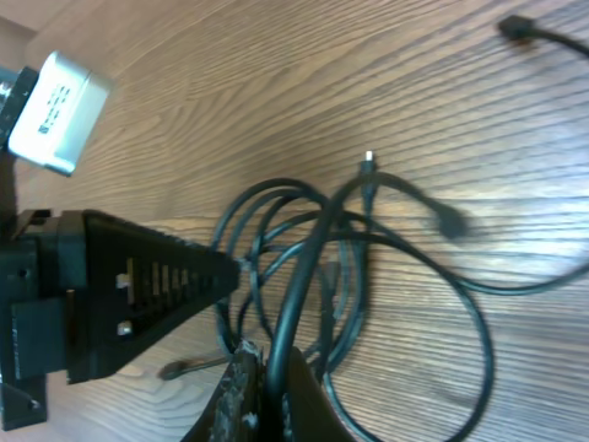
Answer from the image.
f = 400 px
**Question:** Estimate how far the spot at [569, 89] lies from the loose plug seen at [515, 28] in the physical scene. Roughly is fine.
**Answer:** It comes to 48 mm.

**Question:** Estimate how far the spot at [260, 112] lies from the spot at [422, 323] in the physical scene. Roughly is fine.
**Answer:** It comes to 219 mm.

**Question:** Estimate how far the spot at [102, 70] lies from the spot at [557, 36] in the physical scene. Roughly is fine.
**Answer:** It comes to 544 mm.

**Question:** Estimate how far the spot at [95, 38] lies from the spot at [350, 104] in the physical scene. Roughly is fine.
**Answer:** It comes to 480 mm.

